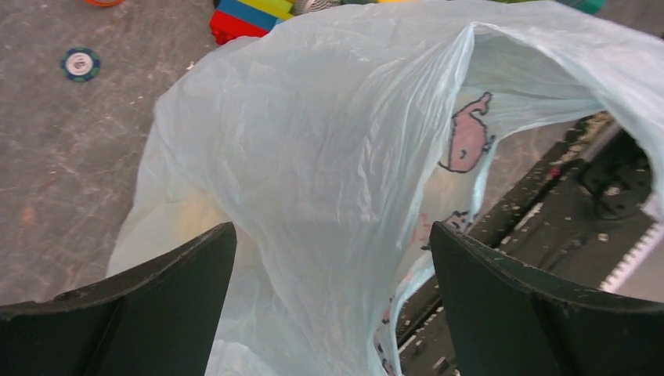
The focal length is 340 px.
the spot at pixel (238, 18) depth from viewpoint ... 35.9 cm
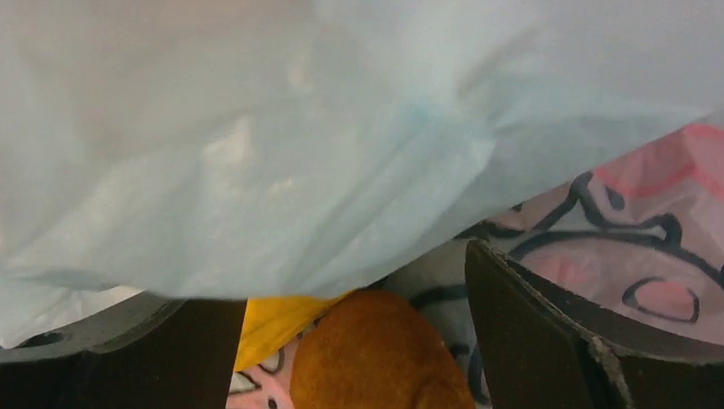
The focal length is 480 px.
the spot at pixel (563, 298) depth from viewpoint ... 9.7 cm
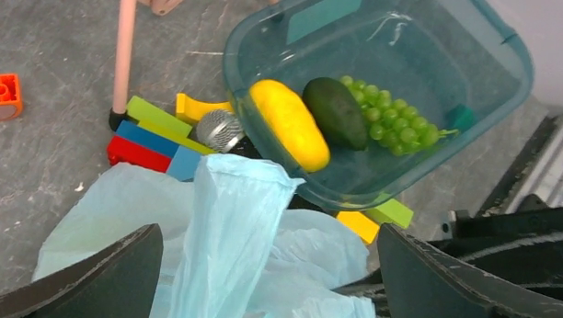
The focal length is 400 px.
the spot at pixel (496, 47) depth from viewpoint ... 53.0 cm
